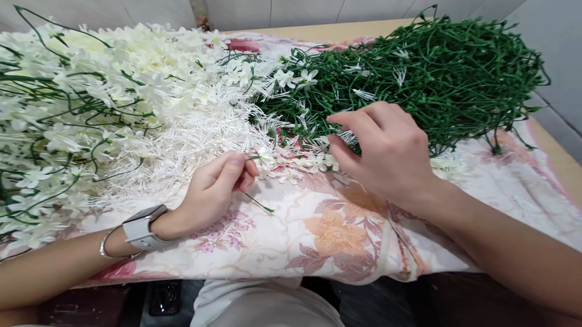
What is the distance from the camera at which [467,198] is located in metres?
0.20

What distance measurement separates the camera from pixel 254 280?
13.56 inches

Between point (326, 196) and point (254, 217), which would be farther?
point (326, 196)

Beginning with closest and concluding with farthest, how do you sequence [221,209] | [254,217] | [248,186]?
[221,209] < [248,186] < [254,217]

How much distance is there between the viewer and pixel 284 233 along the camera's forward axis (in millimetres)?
202

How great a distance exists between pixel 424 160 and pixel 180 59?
1.165ft

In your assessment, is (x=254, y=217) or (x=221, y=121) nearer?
(x=254, y=217)

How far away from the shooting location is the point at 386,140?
0.17 metres

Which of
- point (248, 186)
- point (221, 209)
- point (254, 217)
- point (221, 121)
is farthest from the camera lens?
point (221, 121)

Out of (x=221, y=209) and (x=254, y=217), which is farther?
(x=254, y=217)

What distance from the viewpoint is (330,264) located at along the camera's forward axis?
0.20 meters

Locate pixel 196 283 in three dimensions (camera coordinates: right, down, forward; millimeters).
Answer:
(-270, 459, 426)

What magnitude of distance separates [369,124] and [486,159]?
0.24 meters

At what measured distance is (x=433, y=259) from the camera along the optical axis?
0.22 metres

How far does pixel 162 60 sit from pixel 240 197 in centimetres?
32.9

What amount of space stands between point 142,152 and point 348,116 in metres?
0.22

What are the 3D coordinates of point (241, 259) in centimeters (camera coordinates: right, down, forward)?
(-5.5, 14.1, 17.8)

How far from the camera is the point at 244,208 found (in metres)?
0.21

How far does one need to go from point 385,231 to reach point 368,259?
0.04 m

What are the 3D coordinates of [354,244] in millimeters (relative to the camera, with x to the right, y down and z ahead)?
(68, 121, 211)

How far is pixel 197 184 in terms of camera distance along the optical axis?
5.69 inches

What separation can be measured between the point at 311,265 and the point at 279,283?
8.81 inches

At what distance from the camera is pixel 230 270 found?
6.72 inches
